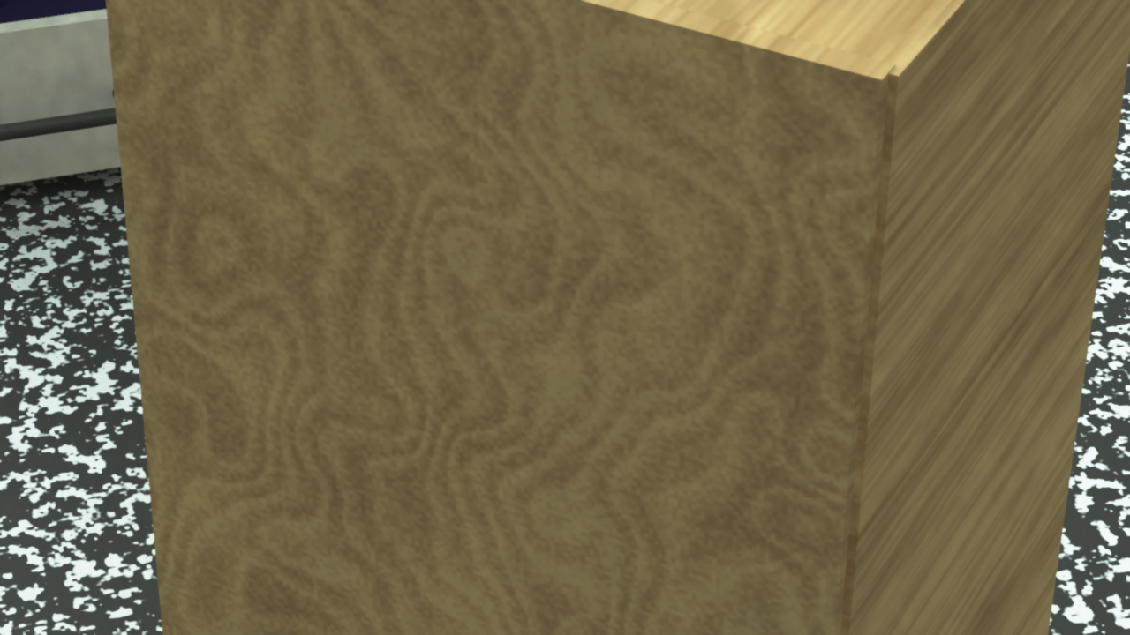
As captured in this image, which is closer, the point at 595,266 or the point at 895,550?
the point at 595,266

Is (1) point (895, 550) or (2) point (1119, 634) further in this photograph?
(2) point (1119, 634)

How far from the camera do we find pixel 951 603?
1233 millimetres

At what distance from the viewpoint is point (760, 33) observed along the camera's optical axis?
984mm

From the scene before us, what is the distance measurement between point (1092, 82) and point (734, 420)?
245 mm

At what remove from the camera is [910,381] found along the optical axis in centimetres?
107.9

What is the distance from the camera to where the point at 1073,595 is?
1.67 m

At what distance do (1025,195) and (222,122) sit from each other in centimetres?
31.7

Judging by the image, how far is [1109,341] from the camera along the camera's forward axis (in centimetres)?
187.3

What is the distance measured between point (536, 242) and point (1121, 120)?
111.8 centimetres

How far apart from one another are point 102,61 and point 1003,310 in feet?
3.06

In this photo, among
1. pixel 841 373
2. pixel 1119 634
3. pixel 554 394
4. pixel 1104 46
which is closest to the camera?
pixel 841 373

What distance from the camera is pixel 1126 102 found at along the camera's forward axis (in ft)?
6.96

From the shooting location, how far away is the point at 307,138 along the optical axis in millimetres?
1096

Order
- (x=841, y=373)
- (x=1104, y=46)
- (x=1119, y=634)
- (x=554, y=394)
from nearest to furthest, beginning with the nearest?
(x=841, y=373), (x=554, y=394), (x=1104, y=46), (x=1119, y=634)

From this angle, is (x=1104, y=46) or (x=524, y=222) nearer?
(x=524, y=222)

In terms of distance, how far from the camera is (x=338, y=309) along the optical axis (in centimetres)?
113.4

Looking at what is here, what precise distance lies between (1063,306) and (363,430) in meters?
0.32

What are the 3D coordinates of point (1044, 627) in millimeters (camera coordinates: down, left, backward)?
(151, -234, -1419)

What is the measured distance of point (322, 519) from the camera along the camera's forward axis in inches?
47.31

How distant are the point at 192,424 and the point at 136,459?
1.841 feet

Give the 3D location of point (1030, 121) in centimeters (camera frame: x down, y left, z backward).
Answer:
(-7.6, -18.1, -112.9)

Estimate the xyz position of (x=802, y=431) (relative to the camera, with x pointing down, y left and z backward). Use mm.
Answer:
(41, -86, -1053)
